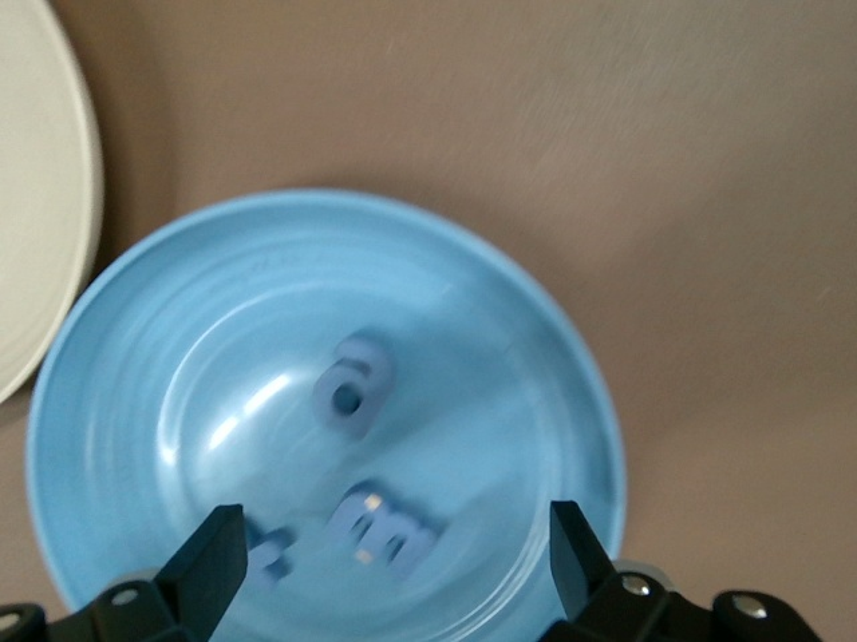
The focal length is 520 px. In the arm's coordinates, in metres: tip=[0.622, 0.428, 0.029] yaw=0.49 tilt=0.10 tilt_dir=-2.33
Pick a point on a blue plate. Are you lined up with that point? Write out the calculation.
Blue plate: pixel (174, 408)
Going straight down, the gripper lands at: (408, 472)
Offset right in the picture ≈ -0.088 m
Offset up in the picture ≈ 0.023 m
Picture right, in the arm's axes = (cos(yaw), sin(yaw)) = (cos(0.49), sin(0.49)) = (0.882, 0.471)
Picture up, in the arm's axes = (-sin(yaw), cos(yaw)) = (-0.471, 0.882)
Move = offset right · picture right + offset up · picture up = -0.088 · (0.882, 0.471) + 0.023 · (-0.471, 0.882) = (-0.088, -0.021) m
New position = tip + move = (0.622, 0.428) + (-0.088, -0.021) = (0.534, 0.407) m
Distance to move = √((-0.088)² + (-0.021)²) = 0.090 m
Lined up (within 0.02 m)? 0.090 ≥ 0.02, so no
